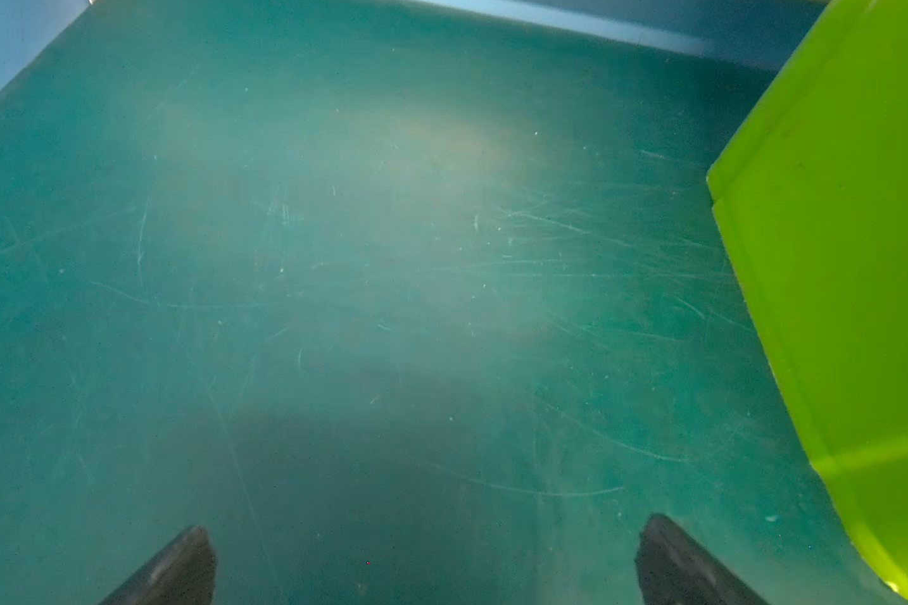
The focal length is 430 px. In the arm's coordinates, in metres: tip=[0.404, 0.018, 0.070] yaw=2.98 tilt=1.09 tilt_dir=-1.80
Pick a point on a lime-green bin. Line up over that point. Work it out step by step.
Lime-green bin: pixel (876, 173)
Where the gripper would land: (399, 550)
Offset right in the picture: about 0.168 m
Offset up in the picture: about 0.106 m
Picture right, in the arm's axes = (cos(yaw), sin(yaw)) = (cos(2.98), sin(2.98)) = (-0.987, 0.161)
Picture up, in the arm's axes = (-sin(yaw), cos(yaw)) = (-0.161, -0.987)
Move = offset right * picture right + offset up * picture up = 0.168 * (-0.987, 0.161) + 0.106 * (-0.161, -0.987) = (-0.183, -0.078) m
New position = tip + move = (0.404, 0.018) + (-0.183, -0.078) = (0.221, -0.060) m
Distance to move = sqrt((-0.183)^2 + (-0.078)^2) = 0.199 m
Lined up to begin with (within 0.02 m)? 0.199 >= 0.02, so no
